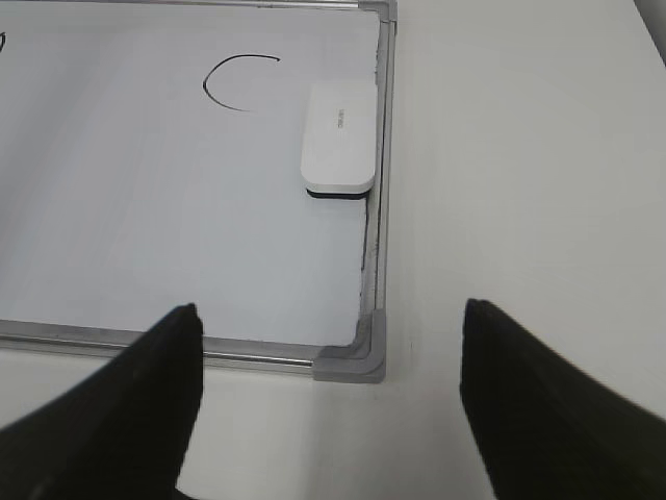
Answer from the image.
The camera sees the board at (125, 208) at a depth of 416 mm.
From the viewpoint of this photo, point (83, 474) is 65 mm away.
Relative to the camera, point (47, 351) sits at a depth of 345 mm.
